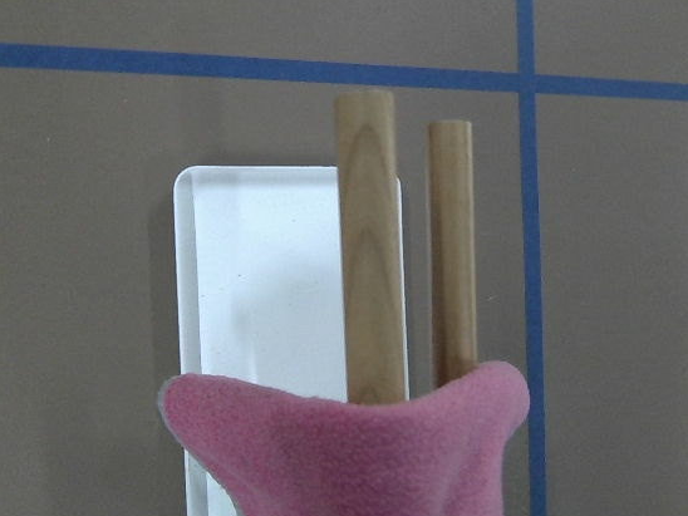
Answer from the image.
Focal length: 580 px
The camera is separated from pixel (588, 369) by 0.320 metres.
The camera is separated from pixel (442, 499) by 0.117 metres.
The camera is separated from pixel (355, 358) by 0.162 metres.
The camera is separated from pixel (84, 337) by 0.247 metres.
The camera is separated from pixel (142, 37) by 0.252 metres.
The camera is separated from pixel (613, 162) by 0.323 metres.
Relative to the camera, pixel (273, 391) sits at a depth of 0.137 metres.
